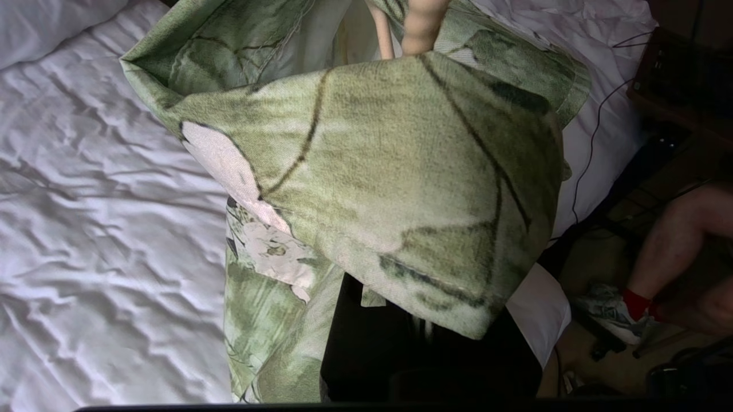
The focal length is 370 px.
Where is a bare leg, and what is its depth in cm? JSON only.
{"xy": [698, 215], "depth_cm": 103.7}
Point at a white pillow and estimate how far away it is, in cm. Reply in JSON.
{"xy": [39, 22], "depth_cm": 67.6}
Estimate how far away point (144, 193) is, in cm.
56.5
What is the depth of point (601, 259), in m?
1.442
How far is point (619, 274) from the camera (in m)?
1.400
